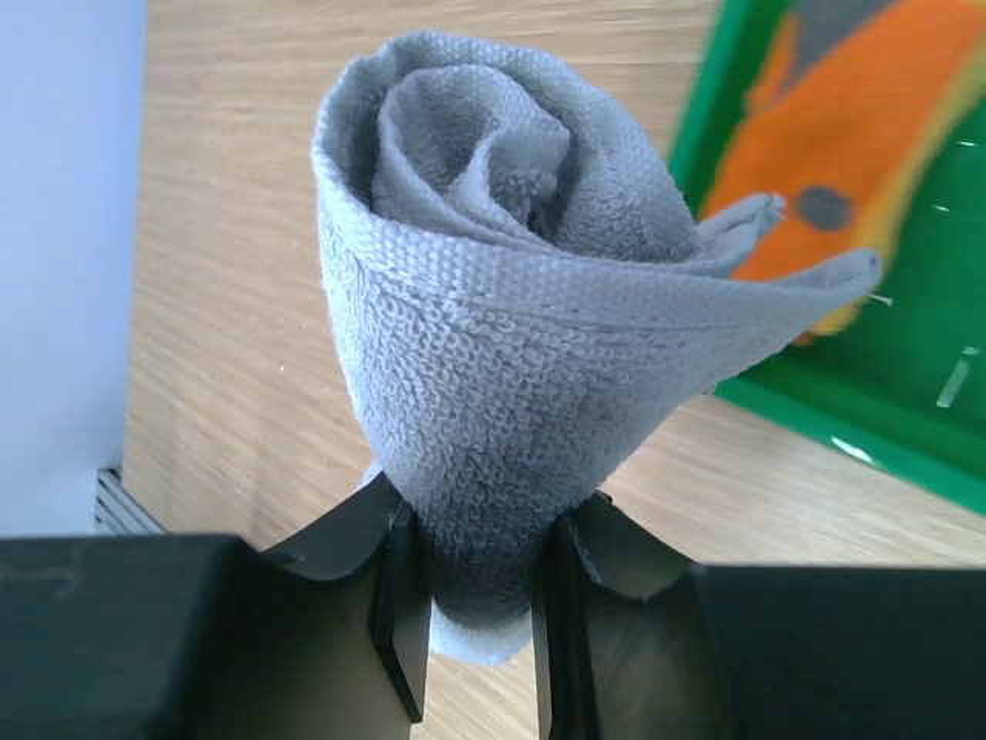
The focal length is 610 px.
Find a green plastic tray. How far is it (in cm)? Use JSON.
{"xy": [860, 392], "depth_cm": 26.3}
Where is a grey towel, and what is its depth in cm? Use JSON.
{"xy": [532, 296], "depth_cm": 6.9}
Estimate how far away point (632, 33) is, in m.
0.323
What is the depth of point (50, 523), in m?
0.816
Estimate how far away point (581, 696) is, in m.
0.070
